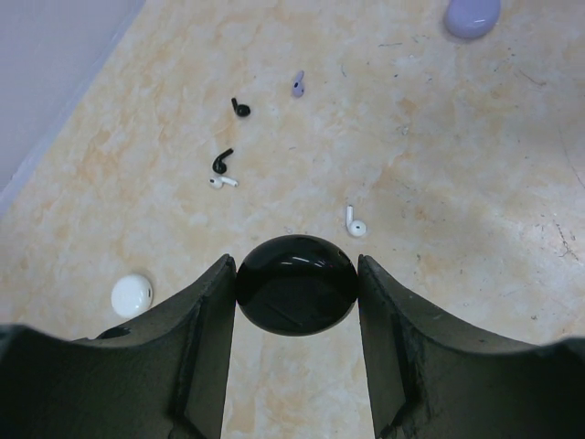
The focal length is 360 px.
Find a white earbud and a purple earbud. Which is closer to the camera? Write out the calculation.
White earbud: at (356, 228), depth ≈ 34.4 cm
Purple earbud: at (297, 87), depth ≈ 39.3 cm
Depths: 34.4 < 39.3
Closer to the camera: white earbud
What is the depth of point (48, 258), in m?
0.471
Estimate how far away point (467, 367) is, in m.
0.050
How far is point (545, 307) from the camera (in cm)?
28.8
